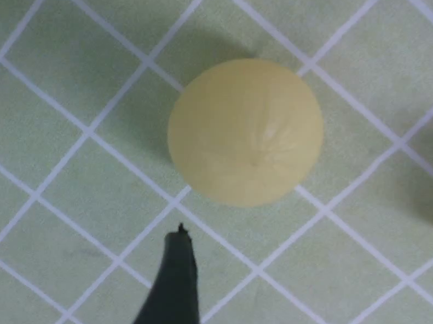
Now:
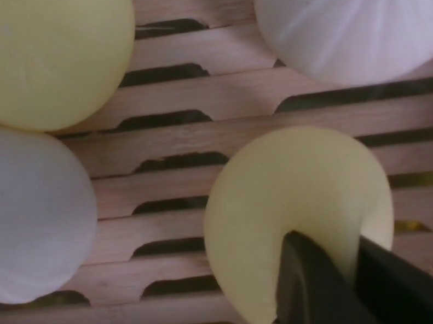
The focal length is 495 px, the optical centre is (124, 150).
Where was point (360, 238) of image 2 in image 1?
on the gripper
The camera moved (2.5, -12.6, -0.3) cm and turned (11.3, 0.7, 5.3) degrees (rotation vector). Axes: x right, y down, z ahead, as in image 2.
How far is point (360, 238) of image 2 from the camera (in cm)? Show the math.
Match in image 1: it moves with the camera, so can't triangulate
Depth: about 10.1 cm
